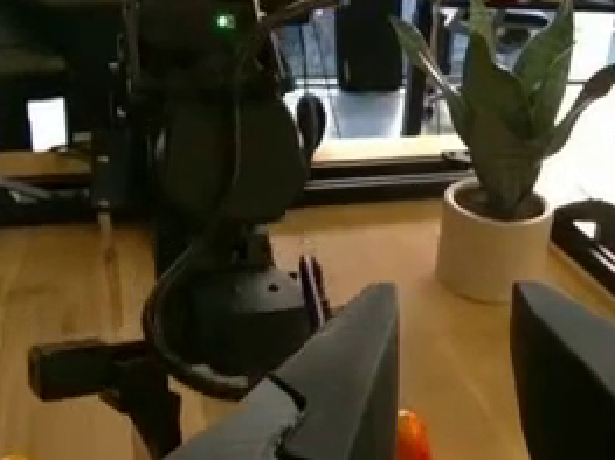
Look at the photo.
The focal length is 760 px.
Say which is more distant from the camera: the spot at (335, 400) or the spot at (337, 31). the spot at (337, 31)
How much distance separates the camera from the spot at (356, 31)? about 359.3 cm
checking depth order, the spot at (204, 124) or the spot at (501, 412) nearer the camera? the spot at (204, 124)
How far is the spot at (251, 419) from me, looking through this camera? about 6.8 cm
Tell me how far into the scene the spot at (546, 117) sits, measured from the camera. about 57.4 cm
